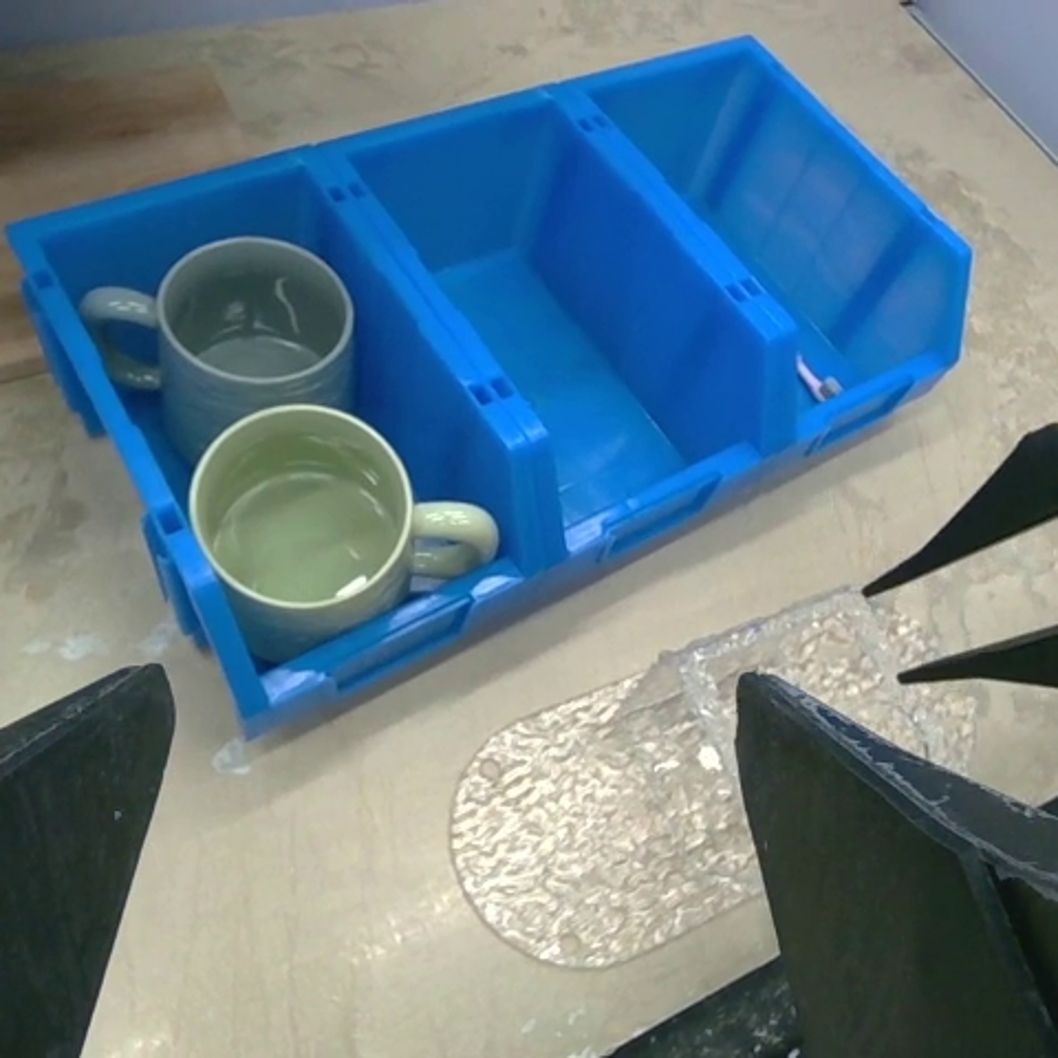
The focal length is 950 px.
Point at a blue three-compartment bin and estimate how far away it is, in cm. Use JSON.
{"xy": [624, 236], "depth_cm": 52.3}
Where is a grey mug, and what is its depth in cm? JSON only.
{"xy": [247, 309], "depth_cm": 48.1}
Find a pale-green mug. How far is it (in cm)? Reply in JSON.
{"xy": [318, 538], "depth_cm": 45.7}
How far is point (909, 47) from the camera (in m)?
0.830
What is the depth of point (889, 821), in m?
0.091
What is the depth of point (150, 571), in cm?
46.8
